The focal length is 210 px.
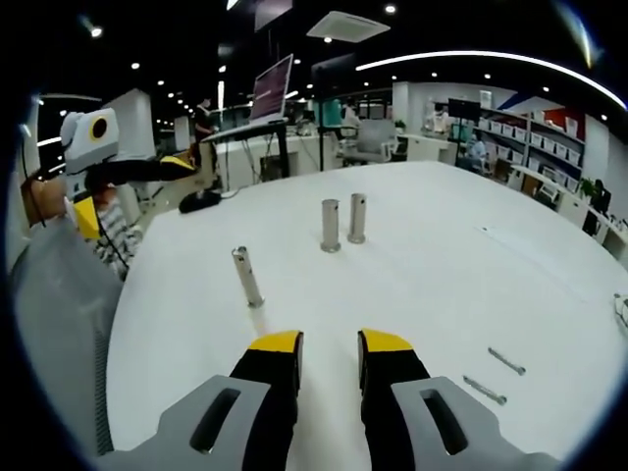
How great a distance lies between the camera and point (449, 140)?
10.736 ft

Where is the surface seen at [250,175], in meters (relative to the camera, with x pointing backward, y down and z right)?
(-1.847, -0.623, -0.709)

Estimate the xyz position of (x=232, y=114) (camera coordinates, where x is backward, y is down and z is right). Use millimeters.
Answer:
(-4287, -3252, -2392)

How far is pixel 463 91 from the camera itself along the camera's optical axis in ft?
11.215

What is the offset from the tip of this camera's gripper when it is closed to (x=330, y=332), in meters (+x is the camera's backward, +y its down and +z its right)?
(-0.037, 0.016, 0.001)

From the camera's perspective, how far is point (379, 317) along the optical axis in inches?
6.80

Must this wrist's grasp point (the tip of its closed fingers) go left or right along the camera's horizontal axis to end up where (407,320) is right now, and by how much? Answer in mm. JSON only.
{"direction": "right", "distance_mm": 71}

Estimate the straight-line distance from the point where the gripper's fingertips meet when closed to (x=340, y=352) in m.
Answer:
0.034

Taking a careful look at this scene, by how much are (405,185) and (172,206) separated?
132.29 inches

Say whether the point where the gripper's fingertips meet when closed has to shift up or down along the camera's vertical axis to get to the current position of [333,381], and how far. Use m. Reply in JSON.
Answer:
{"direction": "down", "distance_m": 0.039}

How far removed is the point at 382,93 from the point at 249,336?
6.727 meters

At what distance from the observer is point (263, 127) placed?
54.8 centimetres

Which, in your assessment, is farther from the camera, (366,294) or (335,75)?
(335,75)

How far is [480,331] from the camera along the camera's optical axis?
0.141 metres

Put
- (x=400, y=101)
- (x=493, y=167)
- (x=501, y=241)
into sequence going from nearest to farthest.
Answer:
(x=501, y=241) < (x=493, y=167) < (x=400, y=101)

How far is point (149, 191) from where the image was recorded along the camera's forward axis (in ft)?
9.463

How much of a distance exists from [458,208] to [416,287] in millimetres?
294

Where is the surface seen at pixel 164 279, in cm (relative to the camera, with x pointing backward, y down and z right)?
(-21.3, 5.2, -21.3)

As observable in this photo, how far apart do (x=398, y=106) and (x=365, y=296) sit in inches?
257.36

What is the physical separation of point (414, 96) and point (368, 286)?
670.1 cm

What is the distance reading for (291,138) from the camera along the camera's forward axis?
1.983 m

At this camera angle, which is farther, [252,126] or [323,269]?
[252,126]

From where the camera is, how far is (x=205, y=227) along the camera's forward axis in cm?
33.6

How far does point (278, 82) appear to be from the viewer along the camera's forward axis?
54.7 cm

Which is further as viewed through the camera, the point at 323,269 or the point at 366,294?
the point at 323,269

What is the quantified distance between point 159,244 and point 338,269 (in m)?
0.316

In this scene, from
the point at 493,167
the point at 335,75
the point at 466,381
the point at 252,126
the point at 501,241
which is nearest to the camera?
the point at 466,381
